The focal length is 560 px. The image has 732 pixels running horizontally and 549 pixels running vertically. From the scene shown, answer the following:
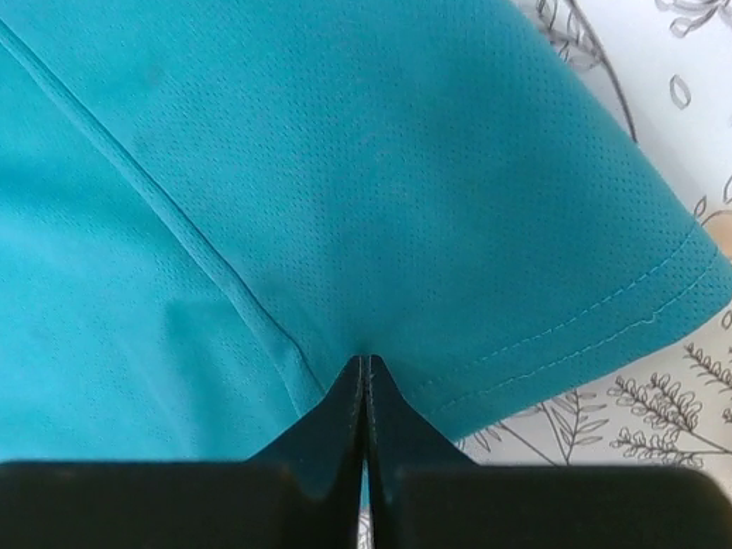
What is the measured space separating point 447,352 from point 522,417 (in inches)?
1.32

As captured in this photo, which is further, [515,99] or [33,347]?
[33,347]

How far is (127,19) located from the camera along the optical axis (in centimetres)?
13.8

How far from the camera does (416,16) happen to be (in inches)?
4.83

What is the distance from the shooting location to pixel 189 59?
0.14 metres

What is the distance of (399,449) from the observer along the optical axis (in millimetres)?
83

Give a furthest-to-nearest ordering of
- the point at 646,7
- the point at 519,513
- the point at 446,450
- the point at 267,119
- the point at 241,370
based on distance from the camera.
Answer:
the point at 241,370 > the point at 267,119 > the point at 646,7 > the point at 446,450 > the point at 519,513

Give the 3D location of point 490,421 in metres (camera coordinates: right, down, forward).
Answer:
(0.032, 0.038, 0.142)

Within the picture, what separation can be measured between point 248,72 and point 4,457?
17.1 cm

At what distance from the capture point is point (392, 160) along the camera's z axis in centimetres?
13.5

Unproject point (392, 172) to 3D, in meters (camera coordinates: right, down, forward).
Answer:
(0.007, -0.025, 0.136)

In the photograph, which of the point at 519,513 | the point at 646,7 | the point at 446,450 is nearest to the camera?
the point at 519,513

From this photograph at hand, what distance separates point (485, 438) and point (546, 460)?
0.02 meters

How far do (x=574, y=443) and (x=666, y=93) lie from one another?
0.309 feet

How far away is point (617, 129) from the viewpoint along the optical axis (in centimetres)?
12.0

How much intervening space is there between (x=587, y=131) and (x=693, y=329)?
5.1cm

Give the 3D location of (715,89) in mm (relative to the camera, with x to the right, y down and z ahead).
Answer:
(76, -40, 120)

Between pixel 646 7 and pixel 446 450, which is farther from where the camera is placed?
pixel 646 7

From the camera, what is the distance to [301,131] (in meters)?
0.14

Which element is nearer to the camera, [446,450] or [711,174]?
[446,450]

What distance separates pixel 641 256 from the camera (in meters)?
0.12

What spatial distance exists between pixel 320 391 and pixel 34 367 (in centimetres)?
10.0

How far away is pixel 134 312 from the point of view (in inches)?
6.48
